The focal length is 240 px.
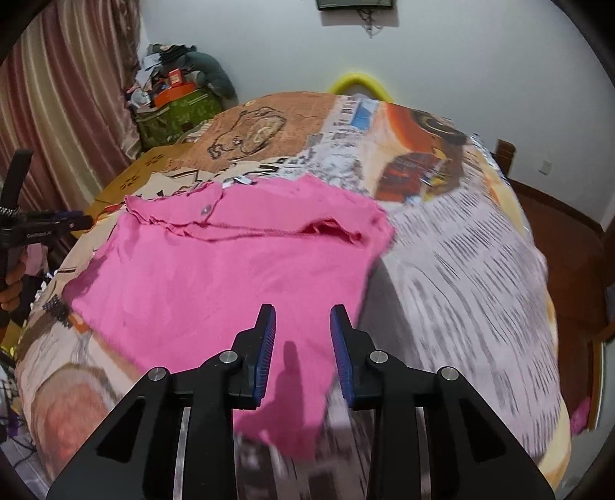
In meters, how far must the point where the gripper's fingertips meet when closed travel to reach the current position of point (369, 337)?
0.048

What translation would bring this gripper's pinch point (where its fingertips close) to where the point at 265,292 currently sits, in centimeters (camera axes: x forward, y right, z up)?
(5.1, -2.8, 0.8)

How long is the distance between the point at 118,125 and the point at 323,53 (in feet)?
5.001

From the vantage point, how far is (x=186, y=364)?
14.2 centimetres

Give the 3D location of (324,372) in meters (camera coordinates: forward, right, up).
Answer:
(0.144, 0.016, -0.078)

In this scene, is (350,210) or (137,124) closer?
(350,210)

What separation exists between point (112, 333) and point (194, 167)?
0.476 m

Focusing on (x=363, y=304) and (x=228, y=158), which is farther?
(x=228, y=158)

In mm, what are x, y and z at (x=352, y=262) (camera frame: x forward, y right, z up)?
(180, 40, -5)

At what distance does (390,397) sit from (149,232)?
0.309 m

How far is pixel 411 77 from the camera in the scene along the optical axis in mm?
894

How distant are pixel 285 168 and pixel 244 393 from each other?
336 mm

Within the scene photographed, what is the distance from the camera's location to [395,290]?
16.3cm

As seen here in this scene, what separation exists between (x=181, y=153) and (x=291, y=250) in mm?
725

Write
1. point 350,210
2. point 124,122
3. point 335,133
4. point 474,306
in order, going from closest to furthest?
point 474,306, point 350,210, point 335,133, point 124,122

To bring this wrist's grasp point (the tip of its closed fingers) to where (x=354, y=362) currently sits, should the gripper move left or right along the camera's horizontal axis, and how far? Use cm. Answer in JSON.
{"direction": "right", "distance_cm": 1.8}

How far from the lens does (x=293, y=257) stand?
0.192 meters

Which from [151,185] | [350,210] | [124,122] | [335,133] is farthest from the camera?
[124,122]

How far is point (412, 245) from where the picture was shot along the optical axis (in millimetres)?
198

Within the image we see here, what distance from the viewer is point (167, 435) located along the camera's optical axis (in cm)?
4.7

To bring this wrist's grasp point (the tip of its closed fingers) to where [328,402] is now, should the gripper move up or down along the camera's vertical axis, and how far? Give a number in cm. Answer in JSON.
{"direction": "down", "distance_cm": 6.1}

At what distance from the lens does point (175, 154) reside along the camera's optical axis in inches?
27.48

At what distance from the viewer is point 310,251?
19.3 cm

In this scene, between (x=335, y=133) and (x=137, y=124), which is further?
(x=137, y=124)

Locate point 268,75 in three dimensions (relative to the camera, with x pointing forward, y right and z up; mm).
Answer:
(1191, -208, 1148)

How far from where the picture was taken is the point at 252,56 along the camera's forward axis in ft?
3.611

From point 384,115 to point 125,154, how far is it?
1.751 metres
